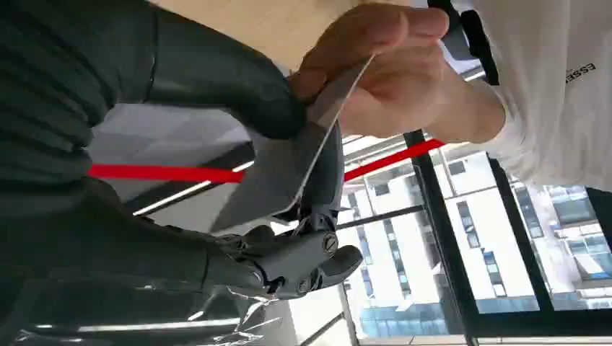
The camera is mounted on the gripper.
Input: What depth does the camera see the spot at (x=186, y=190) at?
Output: 160.4 in
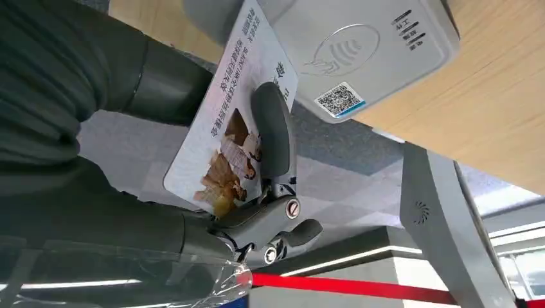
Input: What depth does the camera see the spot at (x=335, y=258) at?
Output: 143.0 in
